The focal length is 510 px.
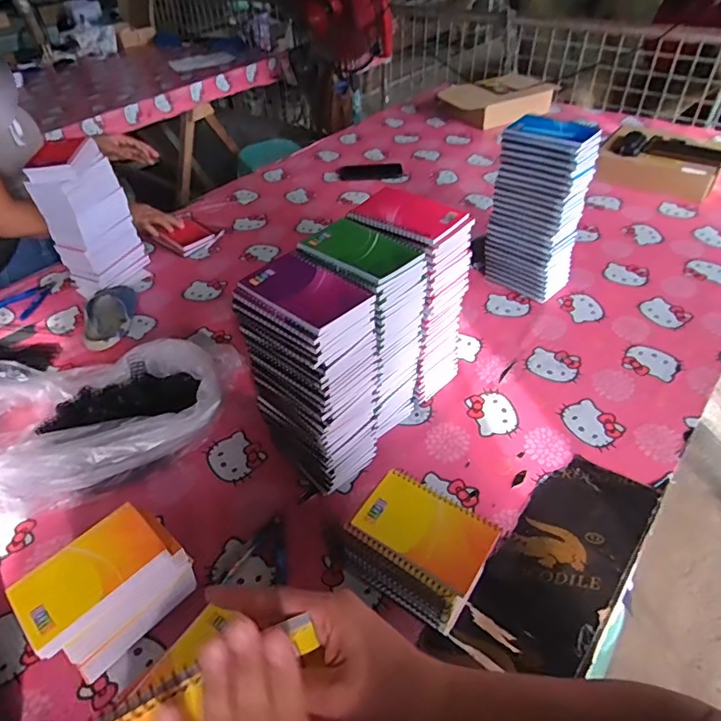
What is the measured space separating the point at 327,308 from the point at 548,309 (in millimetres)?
594

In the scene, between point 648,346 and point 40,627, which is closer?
point 40,627

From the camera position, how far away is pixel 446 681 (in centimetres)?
31.5

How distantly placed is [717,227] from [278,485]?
1.14m

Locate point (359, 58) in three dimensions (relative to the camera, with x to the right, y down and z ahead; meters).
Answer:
(-0.005, -1.260, 2.116)

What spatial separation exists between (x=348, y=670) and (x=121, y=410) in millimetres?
595

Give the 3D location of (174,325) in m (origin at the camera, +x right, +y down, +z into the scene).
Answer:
(-0.357, -0.068, 0.975)

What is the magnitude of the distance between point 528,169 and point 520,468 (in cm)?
49.6

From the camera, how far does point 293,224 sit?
4.077 feet

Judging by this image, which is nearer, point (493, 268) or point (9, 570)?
point (9, 570)

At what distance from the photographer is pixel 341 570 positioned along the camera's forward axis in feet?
2.00

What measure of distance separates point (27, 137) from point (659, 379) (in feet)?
4.35

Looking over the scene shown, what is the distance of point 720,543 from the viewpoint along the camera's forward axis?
1567mm

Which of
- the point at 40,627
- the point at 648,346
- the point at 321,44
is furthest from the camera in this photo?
the point at 321,44

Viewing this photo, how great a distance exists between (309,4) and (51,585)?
6.984 ft

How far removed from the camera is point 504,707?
12.74 inches

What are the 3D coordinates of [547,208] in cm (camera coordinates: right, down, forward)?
(31.6, -25.7, 85.6)

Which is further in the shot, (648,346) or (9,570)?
(648,346)

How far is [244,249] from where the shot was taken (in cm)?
116.4

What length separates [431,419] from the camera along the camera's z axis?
77.1 centimetres

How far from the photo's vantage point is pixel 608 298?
962 mm

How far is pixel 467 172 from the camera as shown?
4.649ft

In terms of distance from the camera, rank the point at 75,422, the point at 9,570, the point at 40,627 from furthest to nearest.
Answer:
the point at 75,422 > the point at 9,570 > the point at 40,627
